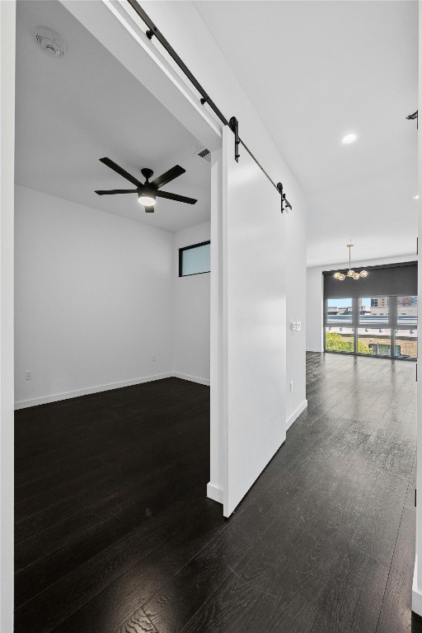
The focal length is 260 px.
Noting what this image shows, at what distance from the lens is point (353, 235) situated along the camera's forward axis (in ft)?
18.0

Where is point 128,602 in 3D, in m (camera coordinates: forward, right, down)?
(1.09, -0.34, 1.18)

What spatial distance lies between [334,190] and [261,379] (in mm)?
2857

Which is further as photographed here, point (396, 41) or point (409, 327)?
point (409, 327)

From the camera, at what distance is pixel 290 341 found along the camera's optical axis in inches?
112

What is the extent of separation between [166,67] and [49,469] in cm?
268

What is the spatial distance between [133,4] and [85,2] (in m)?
0.19

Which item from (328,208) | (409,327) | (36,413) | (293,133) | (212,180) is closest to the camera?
(212,180)

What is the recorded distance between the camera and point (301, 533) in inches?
57.2

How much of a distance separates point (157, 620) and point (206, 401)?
2.66 m

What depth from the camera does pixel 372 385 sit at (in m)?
4.59

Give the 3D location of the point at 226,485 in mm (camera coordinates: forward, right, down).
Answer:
(1558, 90, 992)

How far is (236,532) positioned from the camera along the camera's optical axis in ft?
4.78

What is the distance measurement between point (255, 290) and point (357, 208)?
3.31 metres

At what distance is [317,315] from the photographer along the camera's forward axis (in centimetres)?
876

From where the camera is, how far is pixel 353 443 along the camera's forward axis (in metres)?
2.48

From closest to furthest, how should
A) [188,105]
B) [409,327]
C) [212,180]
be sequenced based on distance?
[188,105]
[212,180]
[409,327]

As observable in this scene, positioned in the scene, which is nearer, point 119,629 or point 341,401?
point 119,629

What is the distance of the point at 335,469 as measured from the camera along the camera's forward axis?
2.06 meters

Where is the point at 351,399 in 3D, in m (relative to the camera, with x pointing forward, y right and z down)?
(3.80, 2.02, 1.19)

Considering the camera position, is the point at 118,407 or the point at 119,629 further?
the point at 118,407

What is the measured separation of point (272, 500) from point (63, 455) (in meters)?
1.76

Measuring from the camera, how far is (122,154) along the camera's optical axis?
9.00 feet
